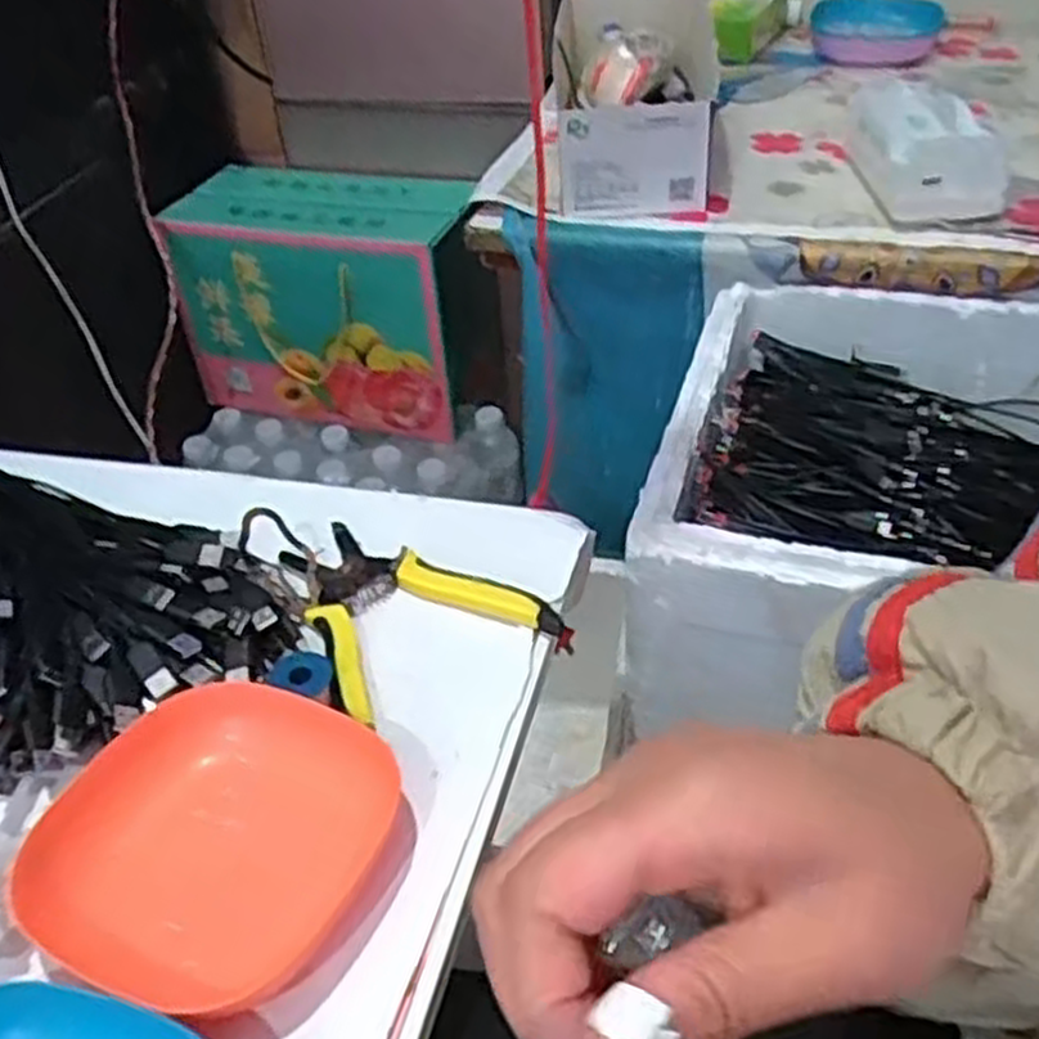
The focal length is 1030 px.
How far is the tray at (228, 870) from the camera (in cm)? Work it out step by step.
Edge pixels: (316, 702), (97, 991)
True span ≈ 15.0 cm
Apparent span = √((316 − 97)² + (991 − 702)²) = 363 px
Depth = focal length × true span ÷ apparent span = 1030 × 15.0 ÷ 363 = 42.6 cm
